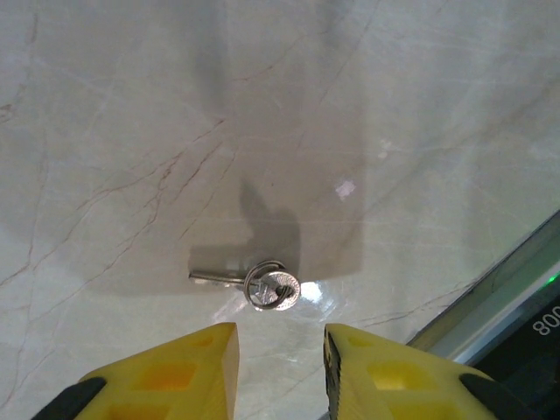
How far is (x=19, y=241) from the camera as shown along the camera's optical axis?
0.321 ft

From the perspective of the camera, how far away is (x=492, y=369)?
0.405 ft

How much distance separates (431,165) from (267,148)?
49 mm

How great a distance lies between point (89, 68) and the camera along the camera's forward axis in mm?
85

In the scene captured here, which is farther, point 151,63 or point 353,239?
point 353,239

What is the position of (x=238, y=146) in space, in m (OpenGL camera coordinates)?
(-0.010, 0.018, -0.095)

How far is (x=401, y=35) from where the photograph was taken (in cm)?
8.9

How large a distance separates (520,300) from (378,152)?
0.240 ft

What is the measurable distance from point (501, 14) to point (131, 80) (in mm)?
98

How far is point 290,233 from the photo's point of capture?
4.11 inches

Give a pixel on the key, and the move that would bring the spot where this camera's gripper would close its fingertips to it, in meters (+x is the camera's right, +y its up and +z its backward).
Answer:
(254,283), offset (-0.008, 0.013, -0.013)

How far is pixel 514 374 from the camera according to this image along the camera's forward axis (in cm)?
12.2

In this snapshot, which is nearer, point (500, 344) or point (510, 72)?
point (510, 72)

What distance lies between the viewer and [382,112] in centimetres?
9.5

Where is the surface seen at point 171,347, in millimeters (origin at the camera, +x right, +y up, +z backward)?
(-23, -30, -76)

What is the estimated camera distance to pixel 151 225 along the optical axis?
3.93 inches

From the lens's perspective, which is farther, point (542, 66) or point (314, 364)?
point (314, 364)
